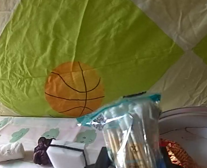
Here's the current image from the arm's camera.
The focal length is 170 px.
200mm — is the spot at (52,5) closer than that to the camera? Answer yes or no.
no
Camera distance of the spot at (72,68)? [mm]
I'd estimate 351mm.
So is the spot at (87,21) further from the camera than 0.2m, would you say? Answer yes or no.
yes
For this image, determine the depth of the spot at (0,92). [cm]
Close to 41.7cm.
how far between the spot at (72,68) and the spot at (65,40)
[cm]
My estimate is 6.2cm.
